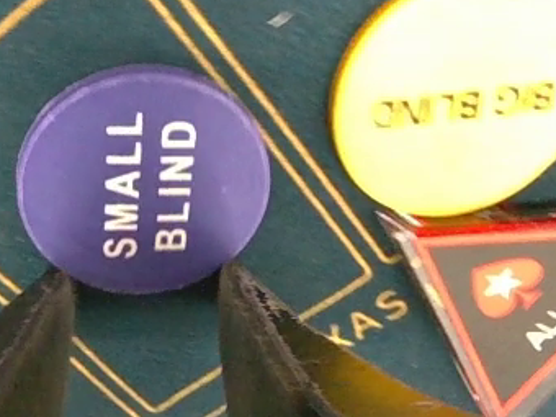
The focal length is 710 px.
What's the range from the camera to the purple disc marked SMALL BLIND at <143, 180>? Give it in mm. It's 126 millimeters away.
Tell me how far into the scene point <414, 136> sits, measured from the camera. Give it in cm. It's 14.0 centimeters away.
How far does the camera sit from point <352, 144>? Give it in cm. 13.7 centimeters or so.
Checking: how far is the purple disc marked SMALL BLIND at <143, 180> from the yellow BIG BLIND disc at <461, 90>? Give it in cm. Roughly 6.0 centimeters.
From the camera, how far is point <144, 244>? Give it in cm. Looks like 13.3 centimeters.
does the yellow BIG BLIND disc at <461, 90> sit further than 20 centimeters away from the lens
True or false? False.
